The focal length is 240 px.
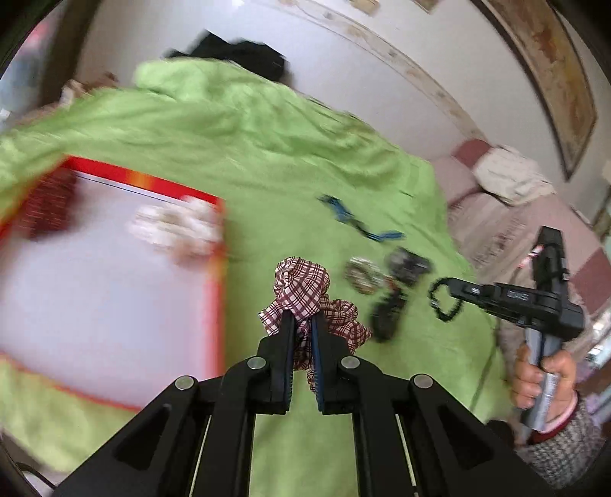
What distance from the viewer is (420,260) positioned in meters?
0.421

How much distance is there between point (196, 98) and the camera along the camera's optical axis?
0.461m

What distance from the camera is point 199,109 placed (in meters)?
0.440

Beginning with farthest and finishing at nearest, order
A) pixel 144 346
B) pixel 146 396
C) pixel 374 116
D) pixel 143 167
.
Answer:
1. pixel 374 116
2. pixel 143 167
3. pixel 144 346
4. pixel 146 396

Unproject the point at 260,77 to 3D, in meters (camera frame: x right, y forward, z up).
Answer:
(-0.131, 0.550, 0.538)

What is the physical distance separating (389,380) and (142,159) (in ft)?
1.412

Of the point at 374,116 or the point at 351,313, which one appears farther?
the point at 374,116

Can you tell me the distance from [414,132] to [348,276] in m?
0.901

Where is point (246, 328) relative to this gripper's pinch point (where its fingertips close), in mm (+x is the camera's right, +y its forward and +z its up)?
(-56, 85, -36)

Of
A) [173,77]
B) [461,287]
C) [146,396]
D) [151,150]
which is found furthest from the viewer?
[173,77]

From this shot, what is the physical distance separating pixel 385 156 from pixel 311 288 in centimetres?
69.1

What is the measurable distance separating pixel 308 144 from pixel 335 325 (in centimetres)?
56.5

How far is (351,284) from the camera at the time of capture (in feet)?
1.170

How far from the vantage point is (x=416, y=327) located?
356 millimetres

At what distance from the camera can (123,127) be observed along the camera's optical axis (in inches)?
12.70

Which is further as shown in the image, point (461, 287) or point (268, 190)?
point (268, 190)

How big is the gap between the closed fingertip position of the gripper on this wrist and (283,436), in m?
0.120

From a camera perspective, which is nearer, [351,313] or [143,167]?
[351,313]

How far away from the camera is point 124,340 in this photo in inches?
5.37

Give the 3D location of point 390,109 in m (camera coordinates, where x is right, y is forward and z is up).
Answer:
(0.367, 0.807, 0.618)

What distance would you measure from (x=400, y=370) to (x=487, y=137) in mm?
1306

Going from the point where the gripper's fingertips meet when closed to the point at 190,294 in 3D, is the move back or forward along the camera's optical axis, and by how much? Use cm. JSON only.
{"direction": "forward", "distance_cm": 7.2}

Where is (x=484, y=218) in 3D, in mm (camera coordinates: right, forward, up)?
(656, 658, 135)

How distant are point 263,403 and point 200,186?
0.349 meters

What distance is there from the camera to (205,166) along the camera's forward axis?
38.0 cm

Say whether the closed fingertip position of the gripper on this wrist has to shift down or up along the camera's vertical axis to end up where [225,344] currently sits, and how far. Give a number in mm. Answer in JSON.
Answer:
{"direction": "down", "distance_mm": 45}

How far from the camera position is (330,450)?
15.8 cm
